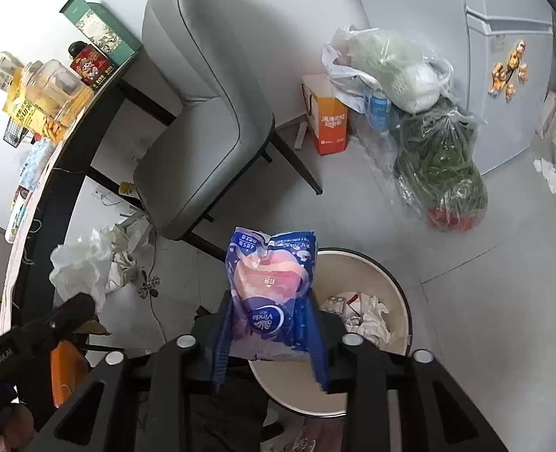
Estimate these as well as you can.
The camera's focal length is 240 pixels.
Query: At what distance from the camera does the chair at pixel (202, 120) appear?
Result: 647 mm
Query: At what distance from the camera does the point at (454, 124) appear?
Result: 422 mm
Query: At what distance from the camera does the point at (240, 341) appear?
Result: 114 mm
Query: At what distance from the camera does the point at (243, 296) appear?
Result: 113 mm
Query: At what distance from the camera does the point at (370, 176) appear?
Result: 847 mm
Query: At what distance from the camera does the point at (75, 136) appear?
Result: 279 mm
